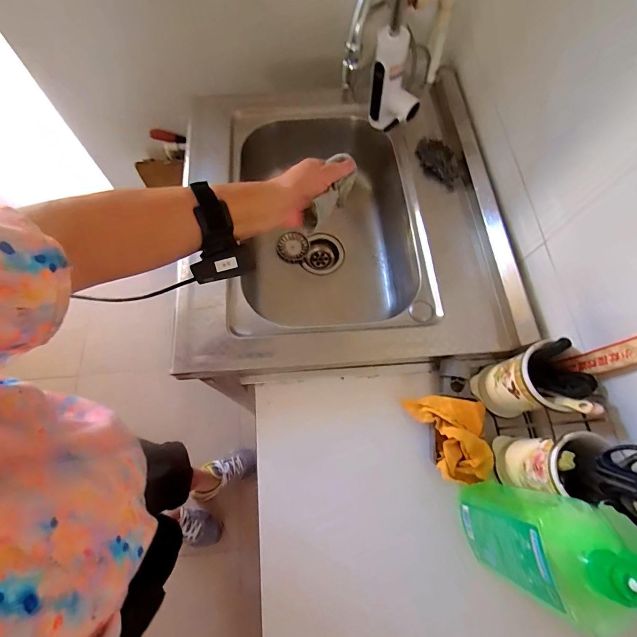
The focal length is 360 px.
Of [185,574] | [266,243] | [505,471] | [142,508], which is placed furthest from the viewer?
[185,574]

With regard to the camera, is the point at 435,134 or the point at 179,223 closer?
the point at 179,223

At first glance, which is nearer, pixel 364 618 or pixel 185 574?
pixel 364 618

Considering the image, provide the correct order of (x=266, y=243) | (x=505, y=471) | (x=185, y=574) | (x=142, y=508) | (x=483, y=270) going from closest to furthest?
(x=142, y=508), (x=505, y=471), (x=483, y=270), (x=266, y=243), (x=185, y=574)

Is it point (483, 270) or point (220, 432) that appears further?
point (220, 432)

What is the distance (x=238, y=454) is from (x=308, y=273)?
672mm

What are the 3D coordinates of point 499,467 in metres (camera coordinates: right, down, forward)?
(0.255, 0.208, 0.523)

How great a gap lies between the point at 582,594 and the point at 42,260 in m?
0.56

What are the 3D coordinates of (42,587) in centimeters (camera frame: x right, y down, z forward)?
(-16.6, 16.0, 21.5)

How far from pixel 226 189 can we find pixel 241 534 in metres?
1.10

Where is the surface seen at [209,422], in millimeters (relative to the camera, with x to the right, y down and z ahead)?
(-356, 336, 1161)

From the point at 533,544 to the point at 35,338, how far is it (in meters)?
0.48

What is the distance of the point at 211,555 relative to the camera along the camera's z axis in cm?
110.2

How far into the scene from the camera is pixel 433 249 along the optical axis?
0.68m

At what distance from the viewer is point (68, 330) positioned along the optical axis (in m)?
1.11

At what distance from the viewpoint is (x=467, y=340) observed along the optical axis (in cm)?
56.8

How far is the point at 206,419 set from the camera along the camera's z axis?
3.812 feet

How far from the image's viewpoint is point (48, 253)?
255mm

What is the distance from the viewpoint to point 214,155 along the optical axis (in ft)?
2.35

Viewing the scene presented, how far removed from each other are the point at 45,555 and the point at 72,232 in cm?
25.2

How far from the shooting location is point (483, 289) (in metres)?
0.63

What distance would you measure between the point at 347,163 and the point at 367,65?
0.43 metres

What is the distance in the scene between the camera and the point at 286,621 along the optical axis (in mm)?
848
